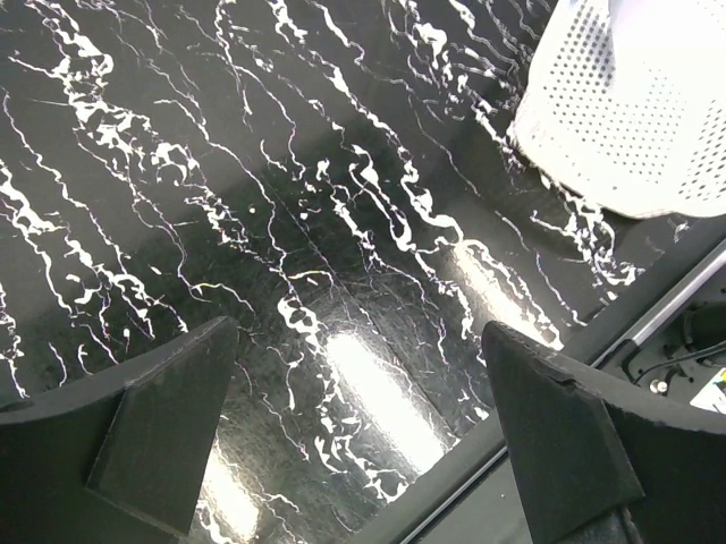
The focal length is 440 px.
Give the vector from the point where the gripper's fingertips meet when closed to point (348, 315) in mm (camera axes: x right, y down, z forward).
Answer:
(-13, 18, 265)

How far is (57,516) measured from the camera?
0.068 metres

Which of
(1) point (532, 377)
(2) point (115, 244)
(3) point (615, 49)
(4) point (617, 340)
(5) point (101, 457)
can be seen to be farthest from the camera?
(3) point (615, 49)

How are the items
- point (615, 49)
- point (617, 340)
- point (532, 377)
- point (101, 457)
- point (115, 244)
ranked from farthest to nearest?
point (615, 49)
point (617, 340)
point (115, 244)
point (532, 377)
point (101, 457)

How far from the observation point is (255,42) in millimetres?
459

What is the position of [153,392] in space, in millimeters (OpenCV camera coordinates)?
(-45, 25, 93)

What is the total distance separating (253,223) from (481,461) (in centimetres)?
30.7

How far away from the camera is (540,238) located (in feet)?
1.513

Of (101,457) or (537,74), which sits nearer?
(101,457)

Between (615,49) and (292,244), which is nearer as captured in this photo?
(292,244)

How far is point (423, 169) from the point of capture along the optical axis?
0.457 m

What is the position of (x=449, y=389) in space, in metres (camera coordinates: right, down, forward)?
(0.080, 0.106, 0.414)

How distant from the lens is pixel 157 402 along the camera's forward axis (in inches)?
3.74

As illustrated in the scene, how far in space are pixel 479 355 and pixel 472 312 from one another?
42 mm

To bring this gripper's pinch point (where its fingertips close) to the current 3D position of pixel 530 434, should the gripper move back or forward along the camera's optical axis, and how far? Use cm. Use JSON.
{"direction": "back", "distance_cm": 4.0}

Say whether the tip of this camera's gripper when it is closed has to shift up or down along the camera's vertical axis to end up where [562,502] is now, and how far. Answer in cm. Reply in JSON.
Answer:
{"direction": "down", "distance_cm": 2.8}

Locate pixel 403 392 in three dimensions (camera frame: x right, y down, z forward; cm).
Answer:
(3.5, 10.7, 40.7)

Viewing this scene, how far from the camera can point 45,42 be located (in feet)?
1.395

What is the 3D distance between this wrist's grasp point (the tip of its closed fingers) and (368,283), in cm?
27.4

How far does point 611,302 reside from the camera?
0.459m

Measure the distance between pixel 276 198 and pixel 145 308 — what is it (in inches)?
6.08

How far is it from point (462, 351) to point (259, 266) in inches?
8.19

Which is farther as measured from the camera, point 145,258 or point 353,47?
point 353,47

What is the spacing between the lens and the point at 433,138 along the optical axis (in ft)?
1.530

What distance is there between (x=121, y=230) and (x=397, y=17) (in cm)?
37.0

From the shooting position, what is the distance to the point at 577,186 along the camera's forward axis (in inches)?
18.07

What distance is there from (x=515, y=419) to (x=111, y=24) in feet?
1.720
